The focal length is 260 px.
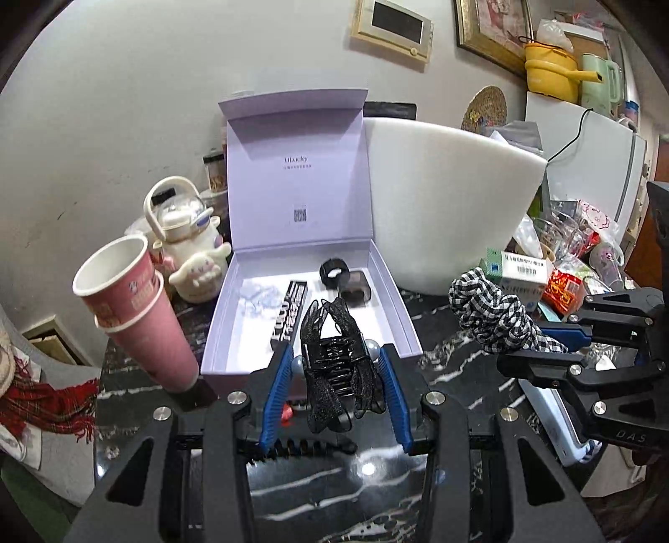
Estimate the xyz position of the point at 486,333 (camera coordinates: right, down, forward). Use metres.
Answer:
(0.085, 0.028, 0.123)

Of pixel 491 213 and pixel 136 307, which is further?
pixel 491 213

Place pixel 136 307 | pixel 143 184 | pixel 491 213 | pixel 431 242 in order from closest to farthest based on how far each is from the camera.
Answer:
1. pixel 136 307
2. pixel 491 213
3. pixel 431 242
4. pixel 143 184

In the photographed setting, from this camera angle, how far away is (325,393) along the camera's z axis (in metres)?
0.10

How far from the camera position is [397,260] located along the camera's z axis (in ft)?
1.25

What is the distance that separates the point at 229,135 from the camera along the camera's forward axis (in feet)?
1.12

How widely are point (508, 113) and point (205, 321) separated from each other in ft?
3.75

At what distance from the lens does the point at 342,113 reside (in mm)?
351

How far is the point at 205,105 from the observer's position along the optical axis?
0.40 meters

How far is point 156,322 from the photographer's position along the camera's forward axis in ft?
0.63

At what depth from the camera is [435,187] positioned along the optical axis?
0.29 m

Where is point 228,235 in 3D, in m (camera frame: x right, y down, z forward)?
(-0.194, -0.088, 0.443)

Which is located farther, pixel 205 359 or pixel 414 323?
pixel 414 323

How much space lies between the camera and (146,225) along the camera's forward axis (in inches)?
12.63

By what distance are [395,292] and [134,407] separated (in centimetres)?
37.3

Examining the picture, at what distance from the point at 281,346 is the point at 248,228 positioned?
0.31m

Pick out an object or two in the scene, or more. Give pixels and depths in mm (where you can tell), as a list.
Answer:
- smoky translucent clip (356, 287): 346 mm
- desk (451, 368): 280 mm
- black lettered carton (288, 313): 329 mm
- black ring-shaped hair tie (333, 272)
- open lilac gift box (385, 287): 345 mm
- stacked pink paper cups (125, 305): 157 mm

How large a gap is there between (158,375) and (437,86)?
35.23 inches
